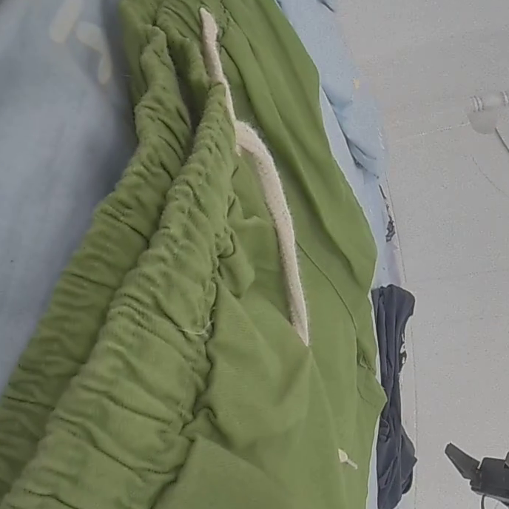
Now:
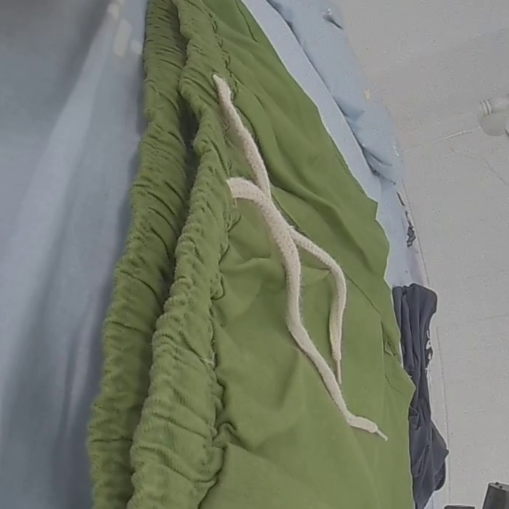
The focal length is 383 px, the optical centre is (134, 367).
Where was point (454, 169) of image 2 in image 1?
[438, 166]
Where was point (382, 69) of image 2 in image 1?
[370, 58]
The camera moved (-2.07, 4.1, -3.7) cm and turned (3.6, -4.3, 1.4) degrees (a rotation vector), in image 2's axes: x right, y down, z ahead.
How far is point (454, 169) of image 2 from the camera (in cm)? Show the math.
Match in image 1: (438, 166)
Lens distortion: too large to triangulate
Depth ≈ 92.3 cm
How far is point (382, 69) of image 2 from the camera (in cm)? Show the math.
Match in image 1: (370, 58)
Lens distortion: too large to triangulate
Depth ≈ 126.6 cm
